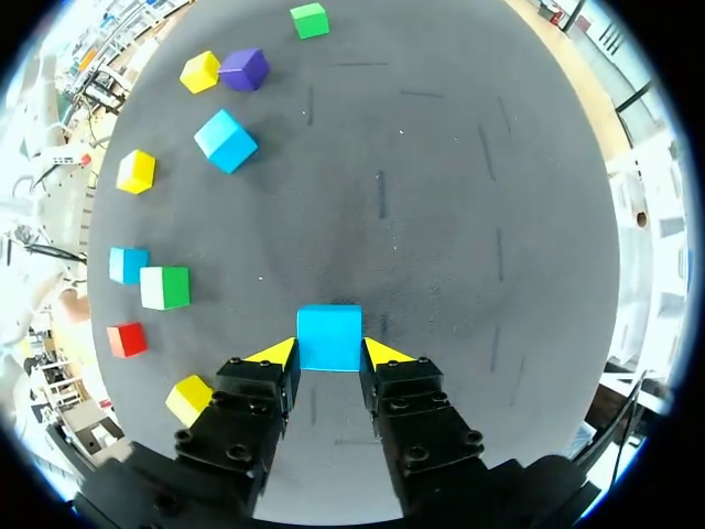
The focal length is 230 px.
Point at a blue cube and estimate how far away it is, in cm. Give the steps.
Pixel: (328, 330)
Edge pixels: (296, 338), (361, 338)
Size in pixels = 361 - 296 = 65 px
Real size ≈ 3.0 cm
Distance from the camera = focal length · real size / size in pixels = 230 · 3.0 / 65 = 10.6 cm
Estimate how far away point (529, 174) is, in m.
0.127
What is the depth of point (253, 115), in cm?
15.4
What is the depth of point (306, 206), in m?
0.145
